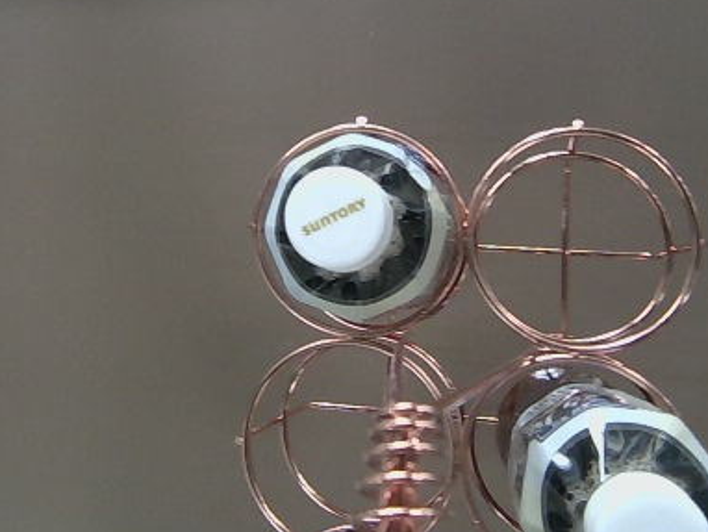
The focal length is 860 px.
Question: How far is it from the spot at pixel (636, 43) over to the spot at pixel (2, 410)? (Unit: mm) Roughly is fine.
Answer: 487

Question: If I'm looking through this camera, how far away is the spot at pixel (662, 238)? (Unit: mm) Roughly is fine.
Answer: 546

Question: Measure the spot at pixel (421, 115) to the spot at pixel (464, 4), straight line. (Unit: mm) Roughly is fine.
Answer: 79

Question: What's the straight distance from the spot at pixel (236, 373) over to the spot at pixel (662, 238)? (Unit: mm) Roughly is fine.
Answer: 286

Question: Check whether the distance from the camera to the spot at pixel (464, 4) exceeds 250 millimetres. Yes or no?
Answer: yes

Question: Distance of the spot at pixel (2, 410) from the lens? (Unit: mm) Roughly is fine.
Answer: 593

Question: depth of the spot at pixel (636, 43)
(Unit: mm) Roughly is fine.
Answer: 546

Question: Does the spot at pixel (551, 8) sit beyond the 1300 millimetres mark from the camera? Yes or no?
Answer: no

